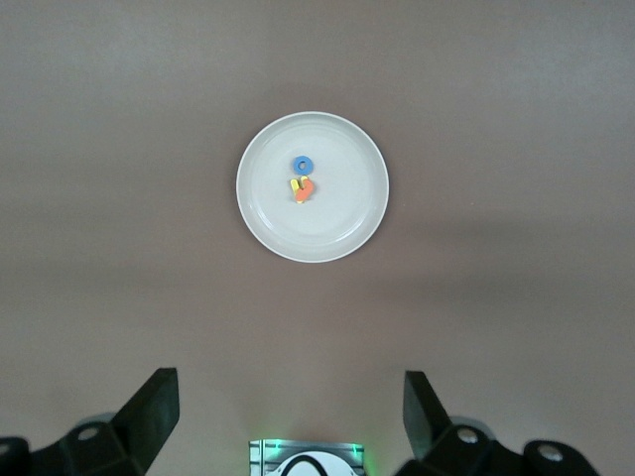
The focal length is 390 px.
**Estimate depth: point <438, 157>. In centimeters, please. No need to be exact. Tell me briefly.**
51 cm, roughly.

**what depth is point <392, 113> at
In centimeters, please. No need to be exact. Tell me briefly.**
About 49 cm.

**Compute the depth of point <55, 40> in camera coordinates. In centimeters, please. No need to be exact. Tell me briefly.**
Estimated at 47 cm.

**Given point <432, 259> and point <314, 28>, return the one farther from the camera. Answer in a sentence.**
My answer is point <432, 259>.

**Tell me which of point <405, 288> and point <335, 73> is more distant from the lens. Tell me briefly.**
Point <405, 288>, by depth.

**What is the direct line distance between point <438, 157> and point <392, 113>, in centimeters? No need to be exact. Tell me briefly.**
Just about 8 cm.

